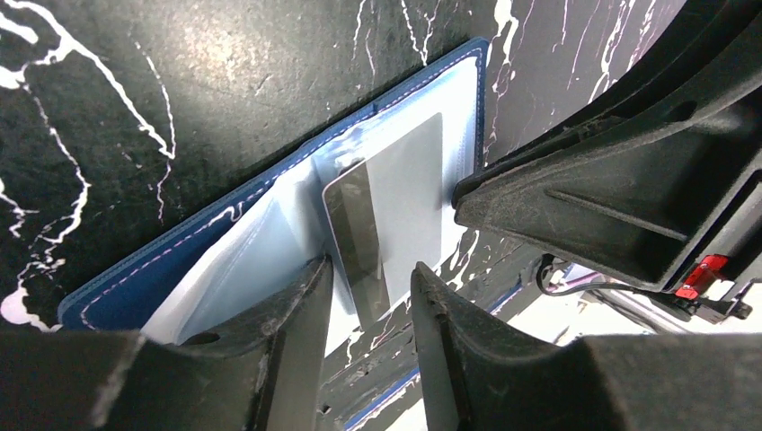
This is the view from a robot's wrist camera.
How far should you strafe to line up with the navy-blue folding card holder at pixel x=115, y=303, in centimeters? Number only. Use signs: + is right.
-6.3
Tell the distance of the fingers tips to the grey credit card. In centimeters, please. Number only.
2.7
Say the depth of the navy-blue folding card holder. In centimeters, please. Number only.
9.8
